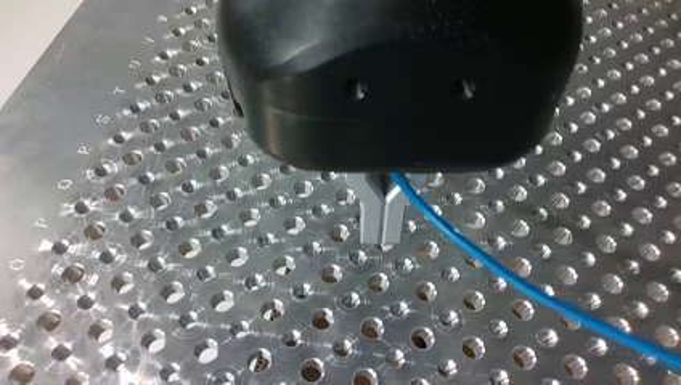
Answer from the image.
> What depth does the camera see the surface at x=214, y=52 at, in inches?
Close to 10.6 in.
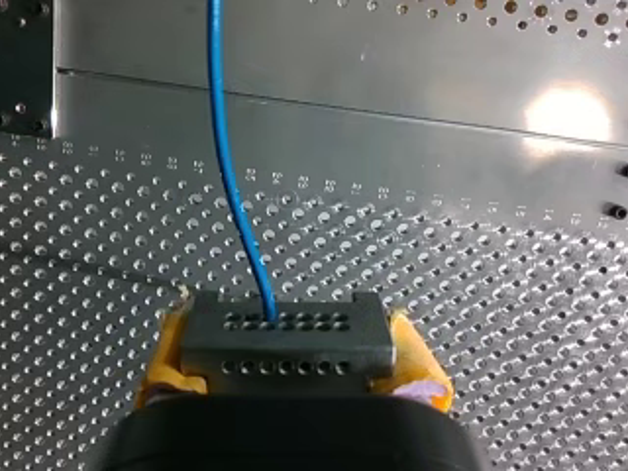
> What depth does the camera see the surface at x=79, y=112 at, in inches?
Close to 16.9 in.
